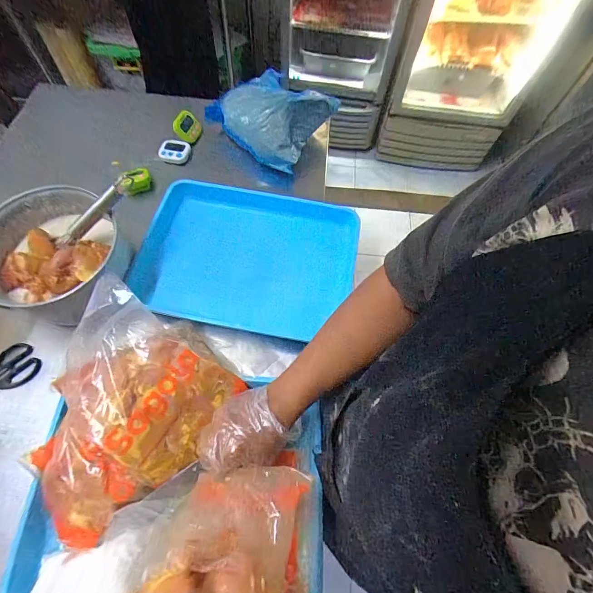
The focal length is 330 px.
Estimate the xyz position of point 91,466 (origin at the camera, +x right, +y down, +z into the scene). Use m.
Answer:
(-0.273, 0.226, 0.444)

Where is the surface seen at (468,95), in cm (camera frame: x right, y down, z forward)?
(81.9, -95.8, 159.4)

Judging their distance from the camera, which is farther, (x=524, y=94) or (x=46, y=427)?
(x=524, y=94)

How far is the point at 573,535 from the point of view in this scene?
0.151 m

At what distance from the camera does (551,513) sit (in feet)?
0.528

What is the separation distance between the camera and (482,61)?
4.722 ft

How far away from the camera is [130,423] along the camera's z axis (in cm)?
44.0

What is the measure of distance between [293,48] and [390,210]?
92.3cm

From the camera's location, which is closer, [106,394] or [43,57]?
[106,394]

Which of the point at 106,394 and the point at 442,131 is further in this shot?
the point at 442,131

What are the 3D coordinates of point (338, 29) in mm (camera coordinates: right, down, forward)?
(200, -1281, 1606)

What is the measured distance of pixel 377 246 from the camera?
5.682ft

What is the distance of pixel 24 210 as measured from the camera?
581mm

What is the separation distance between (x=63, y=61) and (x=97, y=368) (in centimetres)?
192.9

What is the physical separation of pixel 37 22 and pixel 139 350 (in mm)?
1852

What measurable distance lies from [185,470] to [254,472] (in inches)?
5.44

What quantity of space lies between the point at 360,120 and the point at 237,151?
3.933ft

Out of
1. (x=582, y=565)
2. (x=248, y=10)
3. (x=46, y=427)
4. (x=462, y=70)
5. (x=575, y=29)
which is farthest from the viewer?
(x=248, y=10)

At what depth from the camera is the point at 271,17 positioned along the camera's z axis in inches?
66.45

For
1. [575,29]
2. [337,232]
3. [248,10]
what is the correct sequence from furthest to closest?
[248,10]
[575,29]
[337,232]

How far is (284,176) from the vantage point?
79.6 cm

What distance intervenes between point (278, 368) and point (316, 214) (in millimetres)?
326

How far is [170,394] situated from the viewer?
1.570 ft
